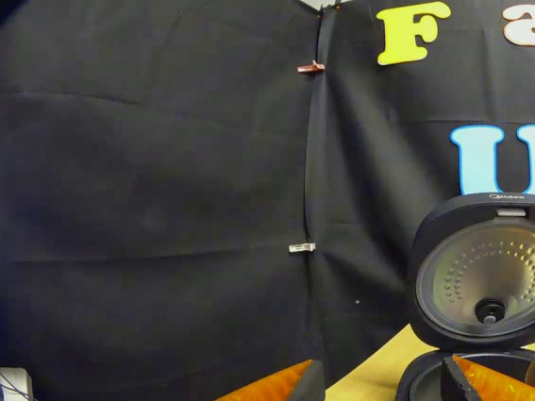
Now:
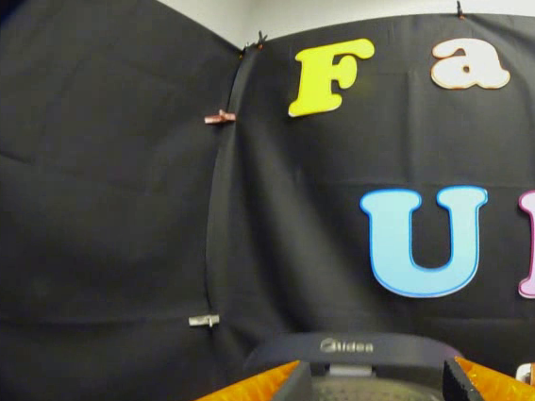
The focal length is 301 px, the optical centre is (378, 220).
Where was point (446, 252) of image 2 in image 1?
[526, 180]
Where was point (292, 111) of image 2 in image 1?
[381, 61]
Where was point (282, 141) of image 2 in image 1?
[374, 85]
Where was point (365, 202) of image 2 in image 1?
[455, 135]
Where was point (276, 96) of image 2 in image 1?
[363, 48]
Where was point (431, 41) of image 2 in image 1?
[500, 5]
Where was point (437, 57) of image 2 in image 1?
[507, 18]
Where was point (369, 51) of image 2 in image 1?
[446, 12]
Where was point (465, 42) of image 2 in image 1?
[530, 8]
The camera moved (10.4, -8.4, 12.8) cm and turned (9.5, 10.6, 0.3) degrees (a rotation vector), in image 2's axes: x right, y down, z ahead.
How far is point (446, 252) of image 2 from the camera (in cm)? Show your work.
In image 1: (526, 180)
Lens distortion: too large to triangulate
Depth ≈ 75.1 cm
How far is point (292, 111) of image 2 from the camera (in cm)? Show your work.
In image 1: (381, 61)
Lens distortion: too large to triangulate
Depth ≈ 88.7 cm
